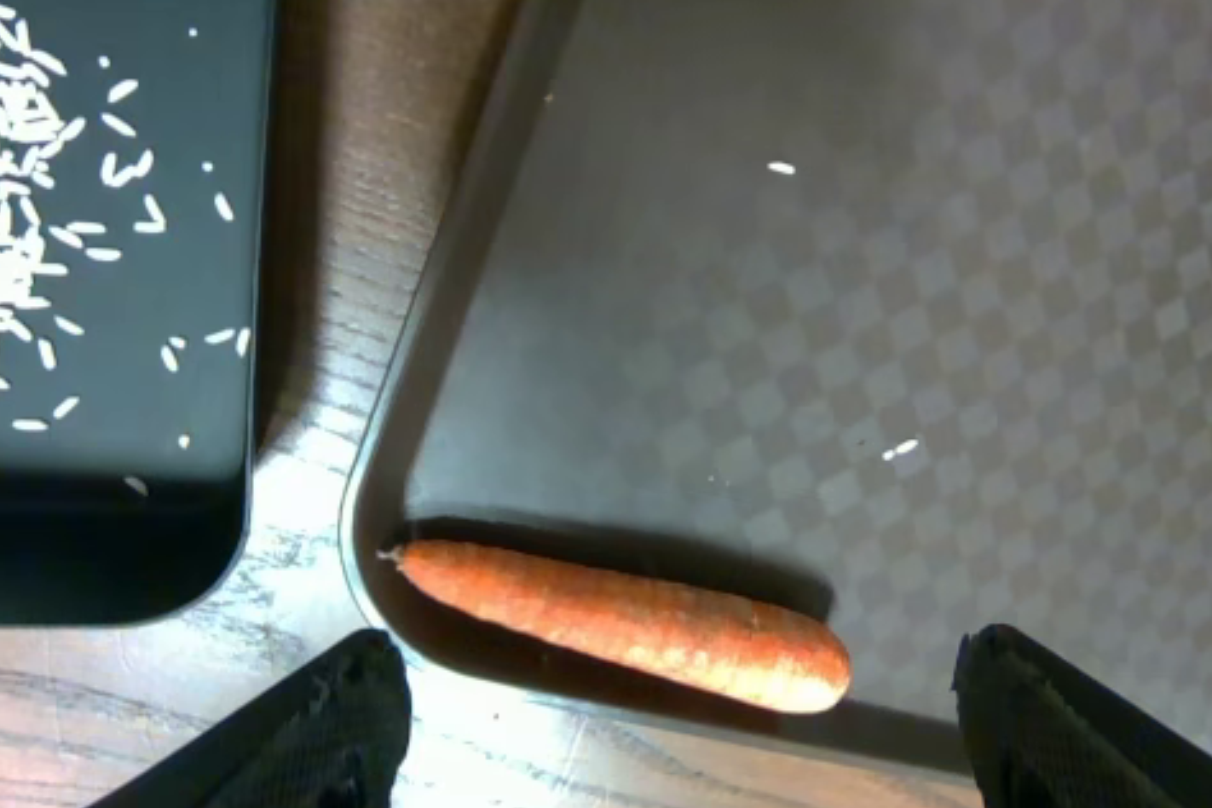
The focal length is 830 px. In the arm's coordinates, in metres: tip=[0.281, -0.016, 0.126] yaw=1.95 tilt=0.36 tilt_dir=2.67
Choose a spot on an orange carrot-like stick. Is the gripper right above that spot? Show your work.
Orange carrot-like stick: pixel (740, 648)
Where the gripper would land: (535, 396)
Gap right in the picture: about 0.052 m
Gap up in the picture: about -0.068 m
Picture right, in the arm's axes = (cos(yaw), sin(yaw)) = (cos(1.95), sin(1.95)) = (-0.370, 0.929)
Picture up, in the arm's axes = (-sin(yaw), cos(yaw)) = (-0.929, -0.370)
Move = gap right * picture right + gap up * picture up = 0.052 * (-0.370, 0.929) + (-0.068) * (-0.929, -0.370) = (0.044, 0.073) m
Goal = tip + move = (0.281, -0.016) + (0.044, 0.073) = (0.325, 0.057) m
Distance to move = sqrt(0.044^2 + 0.073^2) = 0.085 m
Lined up (within 0.02 m)? 0.085 >= 0.02, so no
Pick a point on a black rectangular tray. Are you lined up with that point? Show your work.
Black rectangular tray: pixel (944, 328)
Where the gripper would land: (535, 396)
Gap right in the picture: about 0.120 m
Gap up in the picture: about 0.016 m
Picture right, in the arm's axes = (cos(yaw), sin(yaw)) = (cos(1.95), sin(1.95)) = (-0.370, 0.929)
Picture up, in the arm's axes = (-sin(yaw), cos(yaw)) = (-0.929, -0.370)
Move = gap right * picture right + gap up * picture up = 0.120 * (-0.370, 0.929) + 0.016 * (-0.929, -0.370) = (-0.059, 0.106) m
Goal = tip + move = (0.281, -0.016) + (-0.059, 0.106) = (0.222, 0.090) m
Distance to move = sqrt((-0.059)^2 + 0.106^2) = 0.121 m
Lined up (within 0.02 m)? 0.121 >= 0.02, so no
